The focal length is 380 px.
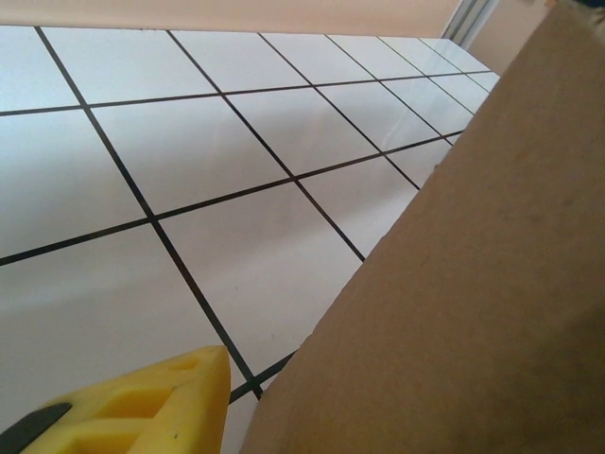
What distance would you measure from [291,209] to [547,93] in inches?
7.69

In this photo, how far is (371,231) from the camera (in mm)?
251

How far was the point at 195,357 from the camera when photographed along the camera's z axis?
0.084 metres

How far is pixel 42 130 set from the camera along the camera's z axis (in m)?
0.212

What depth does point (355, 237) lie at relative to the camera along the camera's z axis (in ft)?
0.794

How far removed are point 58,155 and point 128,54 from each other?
5.00 inches

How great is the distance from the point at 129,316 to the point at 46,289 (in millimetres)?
36

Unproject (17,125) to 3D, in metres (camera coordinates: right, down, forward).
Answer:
(-0.160, -0.059, 0.209)

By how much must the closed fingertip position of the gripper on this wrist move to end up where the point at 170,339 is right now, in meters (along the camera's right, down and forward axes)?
(-0.058, 0.014, 0.069)

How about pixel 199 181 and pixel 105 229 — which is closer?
pixel 105 229

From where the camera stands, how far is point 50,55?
0.846 ft

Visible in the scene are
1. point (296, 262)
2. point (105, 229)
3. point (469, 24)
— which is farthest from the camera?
point (469, 24)

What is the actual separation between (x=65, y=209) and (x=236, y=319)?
4.02 inches

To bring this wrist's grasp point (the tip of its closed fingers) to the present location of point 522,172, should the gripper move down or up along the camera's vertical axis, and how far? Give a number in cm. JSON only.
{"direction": "up", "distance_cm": 4.2}

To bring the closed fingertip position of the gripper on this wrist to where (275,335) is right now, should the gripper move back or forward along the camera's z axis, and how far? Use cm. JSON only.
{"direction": "forward", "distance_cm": 8.6}

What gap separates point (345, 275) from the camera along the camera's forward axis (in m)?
0.218

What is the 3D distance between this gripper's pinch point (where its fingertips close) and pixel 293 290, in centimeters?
10.6

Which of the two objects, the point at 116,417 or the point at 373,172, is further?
the point at 373,172

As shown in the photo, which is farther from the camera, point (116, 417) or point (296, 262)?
point (296, 262)

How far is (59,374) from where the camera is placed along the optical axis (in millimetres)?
140

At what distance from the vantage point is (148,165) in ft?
0.731

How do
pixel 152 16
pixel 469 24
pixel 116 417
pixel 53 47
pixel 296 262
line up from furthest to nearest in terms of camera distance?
1. pixel 469 24
2. pixel 152 16
3. pixel 53 47
4. pixel 296 262
5. pixel 116 417

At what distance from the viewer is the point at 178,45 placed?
1.056ft

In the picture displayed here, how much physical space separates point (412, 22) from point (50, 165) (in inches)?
22.40

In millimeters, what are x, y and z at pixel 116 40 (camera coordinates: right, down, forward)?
(-147, -151, 296)

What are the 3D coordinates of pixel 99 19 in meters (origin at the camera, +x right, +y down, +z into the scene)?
(-0.168, -0.175, 0.309)

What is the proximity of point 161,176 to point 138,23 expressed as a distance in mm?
192
